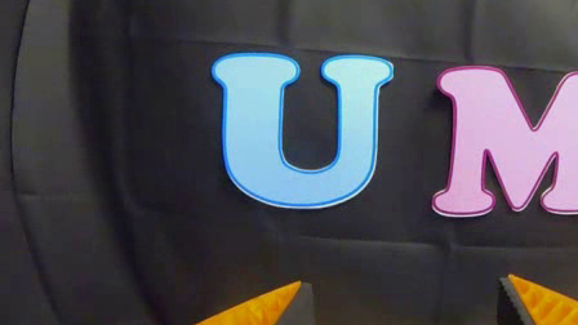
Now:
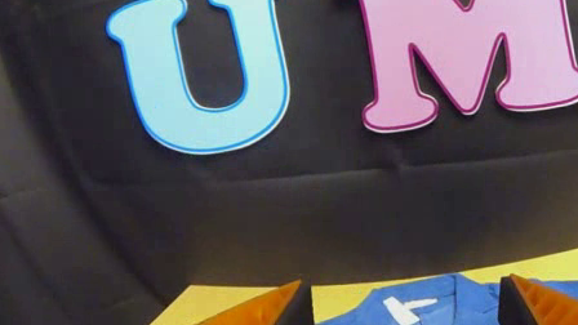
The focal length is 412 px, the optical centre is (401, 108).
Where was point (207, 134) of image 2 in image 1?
[287, 190]
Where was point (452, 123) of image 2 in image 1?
[501, 216]
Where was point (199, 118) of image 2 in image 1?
[285, 174]
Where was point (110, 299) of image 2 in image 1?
[118, 317]
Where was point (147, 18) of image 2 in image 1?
[257, 72]
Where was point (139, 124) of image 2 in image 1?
[221, 166]
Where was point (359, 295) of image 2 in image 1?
out of view
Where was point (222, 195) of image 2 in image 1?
[281, 245]
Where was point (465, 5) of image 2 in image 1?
[533, 126]
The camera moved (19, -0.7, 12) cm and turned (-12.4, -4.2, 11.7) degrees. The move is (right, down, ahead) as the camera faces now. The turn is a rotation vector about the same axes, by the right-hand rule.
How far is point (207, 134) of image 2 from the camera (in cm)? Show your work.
Match in image 1: (287, 190)
Lens distortion: too large to triangulate
Depth by eye ≈ 63.5 cm
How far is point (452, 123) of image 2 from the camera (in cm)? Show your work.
Match in image 1: (501, 216)
Lens distortion: too large to triangulate
Depth by eye ≈ 63.1 cm
